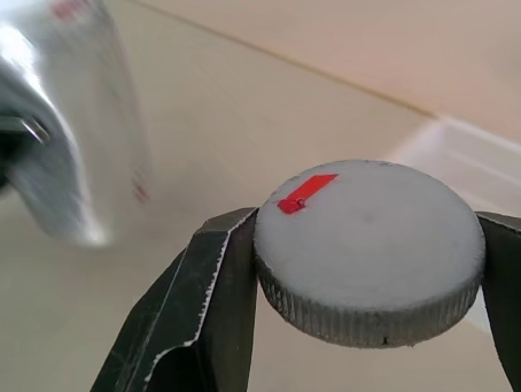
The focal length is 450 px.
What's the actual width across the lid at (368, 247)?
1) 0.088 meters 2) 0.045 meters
2
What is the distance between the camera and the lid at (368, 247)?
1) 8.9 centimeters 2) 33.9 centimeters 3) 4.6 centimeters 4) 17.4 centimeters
1
